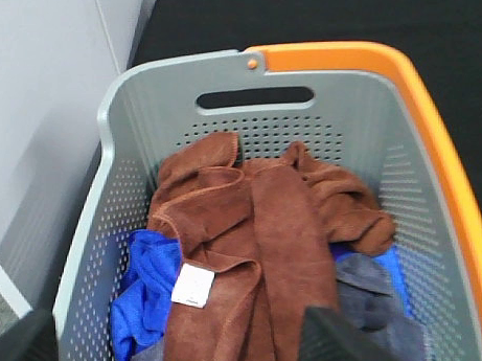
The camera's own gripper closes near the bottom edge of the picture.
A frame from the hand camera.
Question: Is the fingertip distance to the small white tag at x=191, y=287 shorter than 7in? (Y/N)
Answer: N

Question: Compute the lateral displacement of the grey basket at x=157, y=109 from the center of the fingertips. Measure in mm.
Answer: left by 13mm

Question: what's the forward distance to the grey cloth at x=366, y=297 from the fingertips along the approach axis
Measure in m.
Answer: 0.271m

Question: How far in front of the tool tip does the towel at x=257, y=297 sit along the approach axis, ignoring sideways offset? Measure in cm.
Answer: 24.6cm

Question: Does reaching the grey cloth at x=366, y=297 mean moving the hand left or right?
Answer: right

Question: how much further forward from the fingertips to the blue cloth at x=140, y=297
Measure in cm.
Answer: 29.3cm

